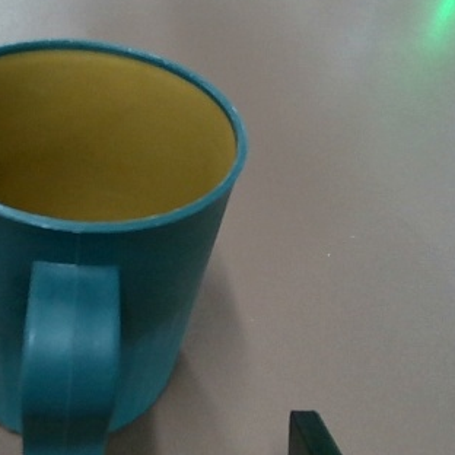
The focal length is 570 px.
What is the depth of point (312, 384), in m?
0.198
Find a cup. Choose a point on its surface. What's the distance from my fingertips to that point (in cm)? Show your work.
Where the fingertips would meet: at (125, 419), depth ≈ 16.4 cm
Cup: at (83, 162), depth ≈ 18.1 cm
Ahead = object depth - fingertip depth = 18.1 - 16.4 = 1.7 cm
Right of the fingertips ≈ -1.4 cm
Down from the fingertips ≈ -7.6 cm
Total distance = √(ahead² + right² + down²) = √(1.7² + (-1.4)² + (-7.6)²) = 7.9 cm
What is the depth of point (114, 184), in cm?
18.5
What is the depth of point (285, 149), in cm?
31.4
